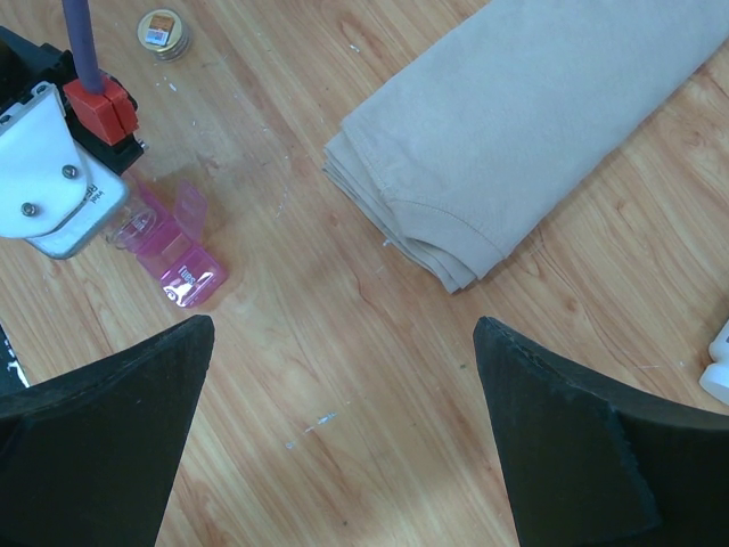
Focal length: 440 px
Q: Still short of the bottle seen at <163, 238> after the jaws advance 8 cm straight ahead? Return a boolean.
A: true
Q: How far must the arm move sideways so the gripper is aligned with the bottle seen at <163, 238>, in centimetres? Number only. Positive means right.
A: -14.2
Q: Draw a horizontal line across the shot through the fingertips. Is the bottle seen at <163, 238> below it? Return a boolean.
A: false
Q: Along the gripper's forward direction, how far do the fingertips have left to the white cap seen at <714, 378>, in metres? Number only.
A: 0.048
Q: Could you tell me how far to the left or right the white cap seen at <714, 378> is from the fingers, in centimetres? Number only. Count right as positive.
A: 23.3
